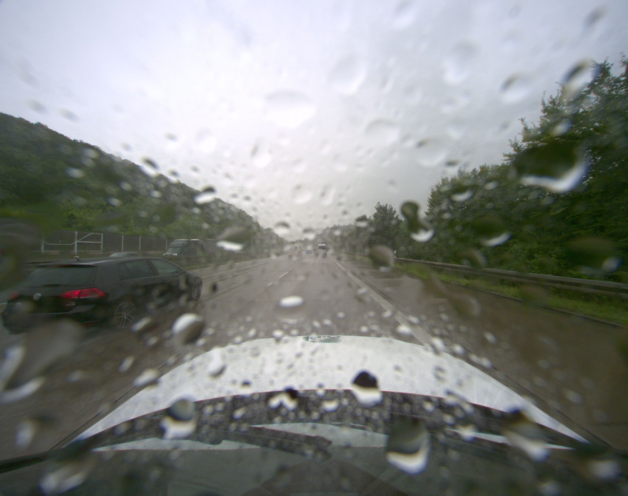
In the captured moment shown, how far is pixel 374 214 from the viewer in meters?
43.7

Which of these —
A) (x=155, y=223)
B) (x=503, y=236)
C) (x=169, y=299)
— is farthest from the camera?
(x=155, y=223)

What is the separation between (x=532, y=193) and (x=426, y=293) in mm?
7937

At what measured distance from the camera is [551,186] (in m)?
10.5

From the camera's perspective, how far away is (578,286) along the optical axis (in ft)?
18.0

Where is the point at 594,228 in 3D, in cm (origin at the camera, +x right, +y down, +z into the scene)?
(992, -64, 845)

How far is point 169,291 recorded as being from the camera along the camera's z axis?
19.4ft

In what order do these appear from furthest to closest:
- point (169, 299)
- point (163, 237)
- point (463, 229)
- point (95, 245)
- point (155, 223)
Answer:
1. point (155, 223)
2. point (163, 237)
3. point (95, 245)
4. point (463, 229)
5. point (169, 299)

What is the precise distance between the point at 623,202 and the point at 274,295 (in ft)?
38.4

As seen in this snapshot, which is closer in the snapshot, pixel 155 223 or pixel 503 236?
pixel 503 236

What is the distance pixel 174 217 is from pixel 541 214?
8012cm

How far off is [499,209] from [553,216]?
2545 mm

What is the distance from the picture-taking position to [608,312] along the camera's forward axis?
15.5 ft

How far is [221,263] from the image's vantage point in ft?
83.5

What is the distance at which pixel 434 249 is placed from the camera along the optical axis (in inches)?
750

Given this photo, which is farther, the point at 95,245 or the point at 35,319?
the point at 95,245

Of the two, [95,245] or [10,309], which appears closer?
[10,309]

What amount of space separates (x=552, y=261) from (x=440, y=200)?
9392 millimetres

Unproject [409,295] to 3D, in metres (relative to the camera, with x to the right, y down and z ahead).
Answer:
(2.79, 1.50, 7.23)

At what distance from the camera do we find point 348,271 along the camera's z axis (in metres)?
15.4

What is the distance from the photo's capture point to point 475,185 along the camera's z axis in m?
15.5

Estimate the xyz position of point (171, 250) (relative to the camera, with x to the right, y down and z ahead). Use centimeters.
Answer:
(-3505, 83, 5600)

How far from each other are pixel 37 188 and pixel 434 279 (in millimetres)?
98637
